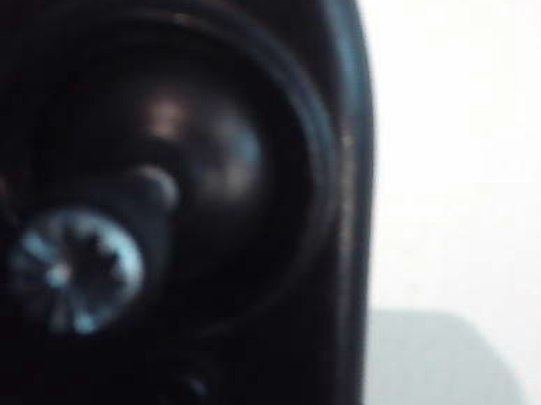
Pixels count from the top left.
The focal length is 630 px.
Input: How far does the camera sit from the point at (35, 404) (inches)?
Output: 2.7 inches
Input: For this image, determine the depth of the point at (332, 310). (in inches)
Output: 2.4 inches
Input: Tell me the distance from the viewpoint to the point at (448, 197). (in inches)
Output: 4.1 inches
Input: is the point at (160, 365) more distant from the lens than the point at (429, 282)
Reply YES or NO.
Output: NO
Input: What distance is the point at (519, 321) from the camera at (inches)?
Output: 4.4 inches
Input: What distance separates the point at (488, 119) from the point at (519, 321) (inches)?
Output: 1.5 inches
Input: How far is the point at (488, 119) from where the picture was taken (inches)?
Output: 3.9 inches
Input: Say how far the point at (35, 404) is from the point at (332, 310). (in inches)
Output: 1.3 inches
